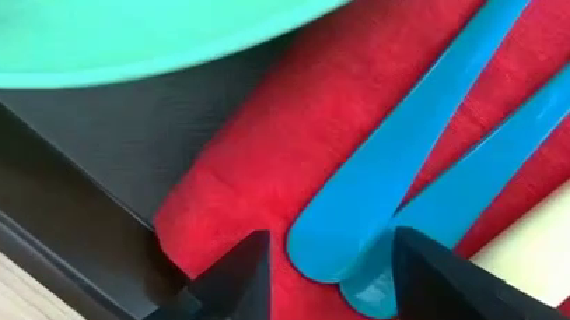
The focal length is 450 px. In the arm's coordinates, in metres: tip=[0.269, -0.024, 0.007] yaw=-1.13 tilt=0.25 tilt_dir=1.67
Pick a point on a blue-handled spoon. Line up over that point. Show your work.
Blue-handled spoon: at (441, 211)
Spot straight below the gripper: (333, 237)
Error right in the image ~ 0.026 m
Error up in the image ~ 0.008 m
Image right, in the arm's axes = (cos(yaw), sin(yaw)) = (cos(-1.13), sin(-1.13)) = (0.427, -0.904)
Image up, in the arm's axes = (-sin(yaw), cos(yaw)) = (0.904, 0.427)
Move = error right * image right + error up * image up = 0.026 * (0.427, -0.904) + 0.008 * (0.904, 0.427) = (0.018, -0.020) m
New position = tip + move = (0.269, -0.024) + (0.018, -0.020) = (0.287, -0.044) m
Length of the move = sqrt(0.018**2 + (-0.020)**2) = 0.027 m
Already lined up (within 0.02 m)? 0.027 >= 0.02, so no
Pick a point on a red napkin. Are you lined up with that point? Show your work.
Red napkin: at (357, 57)
Spot straight below the gripper: (333, 237)
Error right in the image ~ 0.004 m
Error up in the image ~ 0.044 m
Image right, in the arm's axes = (cos(yaw), sin(yaw)) = (cos(-1.13), sin(-1.13)) = (0.427, -0.904)
Image up, in the arm's axes = (-sin(yaw), cos(yaw)) = (0.904, 0.427)
Move = error right * image right + error up * image up = 0.004 * (0.427, -0.904) + 0.044 * (0.904, 0.427) = (0.041, 0.015) m
New position = tip + move = (0.269, -0.024) + (0.041, 0.015) = (0.310, -0.009) m
Length of the move = sqrt(0.041**2 + 0.015**2) = 0.044 m
Lined up (within 0.02 m)? 0.044 >= 0.02, so no
